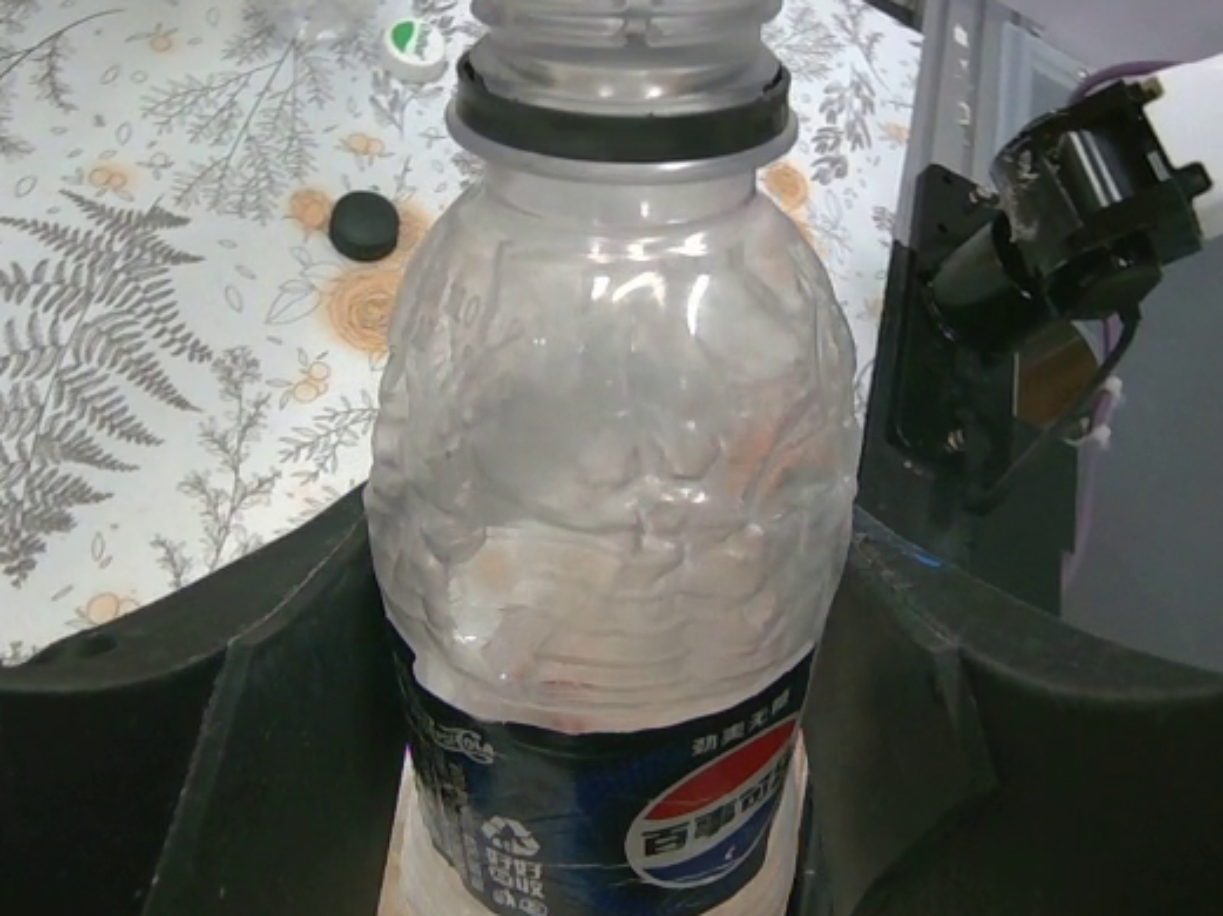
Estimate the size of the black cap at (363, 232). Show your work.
True size ≈ 3.2 cm
Endpoints: (363, 191), (363, 261)
Apparent size = 261 − 191 = 70 px
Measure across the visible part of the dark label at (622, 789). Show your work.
True size ≈ 4.3 cm
Endpoints: (418, 781), (779, 796)
Apparent size = √((779 − 418)² + (796 − 781)²) = 361 px
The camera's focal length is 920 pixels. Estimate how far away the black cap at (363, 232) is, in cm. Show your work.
Depth = focal length × true size / apparent size = 920 × 3.2 / 70 = 42.1 cm
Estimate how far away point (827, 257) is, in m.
0.500
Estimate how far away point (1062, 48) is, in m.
0.680
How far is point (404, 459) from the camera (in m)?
0.093
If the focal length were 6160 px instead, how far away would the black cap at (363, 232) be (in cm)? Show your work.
Depth = focal length × true size / apparent size = 6160 × 3.2 / 70 = 281.6 cm
